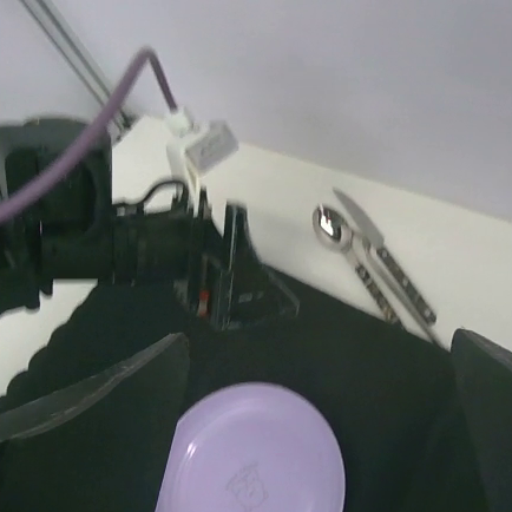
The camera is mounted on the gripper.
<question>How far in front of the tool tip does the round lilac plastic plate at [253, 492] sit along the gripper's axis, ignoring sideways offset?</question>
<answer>About 5.1 centimeters along the axis.</answer>
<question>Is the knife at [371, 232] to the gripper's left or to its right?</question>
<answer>Confirmed: right.</answer>
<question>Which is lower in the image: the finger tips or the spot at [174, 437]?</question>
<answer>In the image, the spot at [174, 437] appears lower than the finger tips.</answer>
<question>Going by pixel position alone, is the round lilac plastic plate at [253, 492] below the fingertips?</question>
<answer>Yes.</answer>
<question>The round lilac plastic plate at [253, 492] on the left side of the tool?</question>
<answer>yes</answer>
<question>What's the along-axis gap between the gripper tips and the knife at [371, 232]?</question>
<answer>Close to 33.9 centimeters.</answer>
